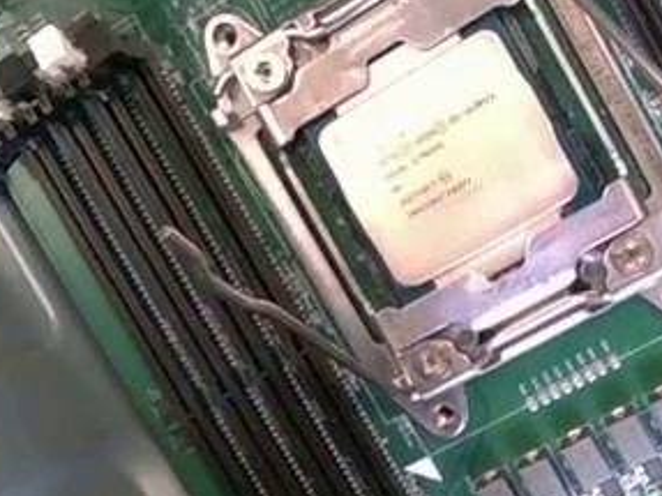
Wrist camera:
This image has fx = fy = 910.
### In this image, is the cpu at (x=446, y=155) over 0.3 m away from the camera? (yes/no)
no

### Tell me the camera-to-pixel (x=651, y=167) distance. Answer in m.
approximately 0.18 m

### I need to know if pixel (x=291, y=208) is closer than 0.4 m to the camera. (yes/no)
yes

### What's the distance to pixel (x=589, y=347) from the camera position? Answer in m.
approximately 0.19 m

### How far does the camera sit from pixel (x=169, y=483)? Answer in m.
approximately 0.21 m

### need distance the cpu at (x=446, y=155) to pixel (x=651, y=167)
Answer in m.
approximately 0.04 m

